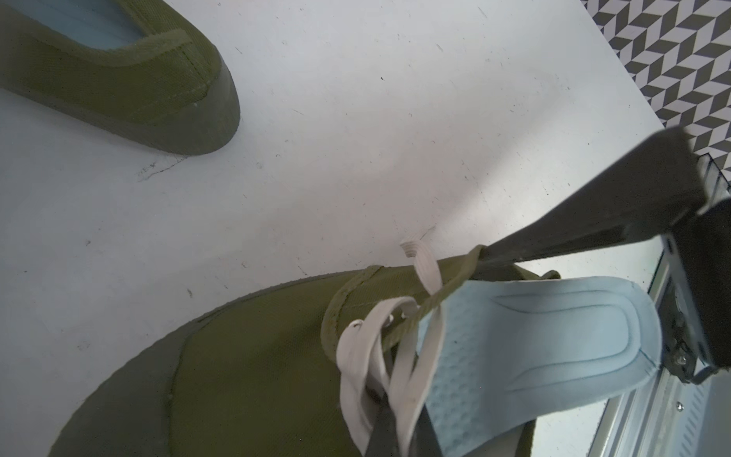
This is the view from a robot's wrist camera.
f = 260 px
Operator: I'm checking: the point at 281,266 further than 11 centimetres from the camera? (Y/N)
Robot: Y
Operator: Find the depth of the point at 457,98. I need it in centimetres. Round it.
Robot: 28 centimetres
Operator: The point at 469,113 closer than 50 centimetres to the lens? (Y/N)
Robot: Y
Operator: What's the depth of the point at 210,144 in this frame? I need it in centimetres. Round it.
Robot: 18 centimetres
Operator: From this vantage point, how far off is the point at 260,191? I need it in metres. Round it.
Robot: 0.20 metres
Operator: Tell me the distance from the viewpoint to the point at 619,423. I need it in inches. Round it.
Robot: 10 inches
